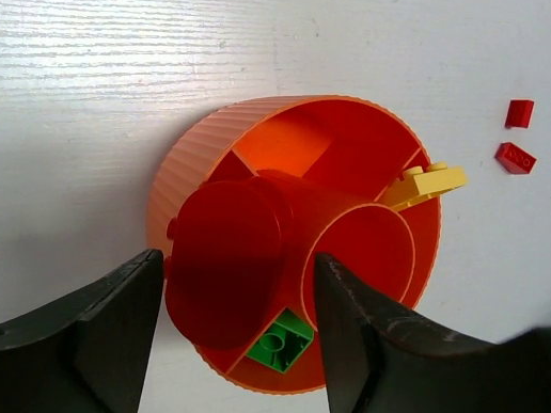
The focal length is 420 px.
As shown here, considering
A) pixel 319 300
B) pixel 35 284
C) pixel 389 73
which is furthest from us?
pixel 389 73

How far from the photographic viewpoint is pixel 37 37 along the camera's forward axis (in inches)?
8.05

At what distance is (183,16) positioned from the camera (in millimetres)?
236

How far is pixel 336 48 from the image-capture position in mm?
290

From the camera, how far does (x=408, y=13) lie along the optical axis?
31.2 centimetres

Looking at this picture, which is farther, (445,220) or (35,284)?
(445,220)

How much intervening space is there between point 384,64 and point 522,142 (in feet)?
0.621

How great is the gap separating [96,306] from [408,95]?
0.980ft

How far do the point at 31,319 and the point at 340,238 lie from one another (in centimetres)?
15.3

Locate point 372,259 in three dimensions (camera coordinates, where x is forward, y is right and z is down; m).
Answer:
(0.206, 0.047, 0.026)

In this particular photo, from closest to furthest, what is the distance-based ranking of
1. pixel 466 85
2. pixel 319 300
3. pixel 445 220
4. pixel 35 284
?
pixel 319 300
pixel 35 284
pixel 466 85
pixel 445 220

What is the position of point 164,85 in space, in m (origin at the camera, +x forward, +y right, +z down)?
(0.240, -0.064, -0.070)

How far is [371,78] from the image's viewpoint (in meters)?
0.309

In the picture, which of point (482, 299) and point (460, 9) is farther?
point (482, 299)

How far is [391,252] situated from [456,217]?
0.220m

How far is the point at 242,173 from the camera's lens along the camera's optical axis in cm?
17.1

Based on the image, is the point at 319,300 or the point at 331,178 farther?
the point at 331,178

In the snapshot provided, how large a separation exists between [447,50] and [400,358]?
0.335 metres

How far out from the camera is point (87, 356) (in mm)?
81

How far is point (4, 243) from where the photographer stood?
21.6 cm

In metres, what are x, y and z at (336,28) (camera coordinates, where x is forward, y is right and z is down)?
(0.286, 0.041, -0.120)

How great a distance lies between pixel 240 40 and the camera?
0.839ft

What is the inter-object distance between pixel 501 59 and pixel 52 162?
0.364m
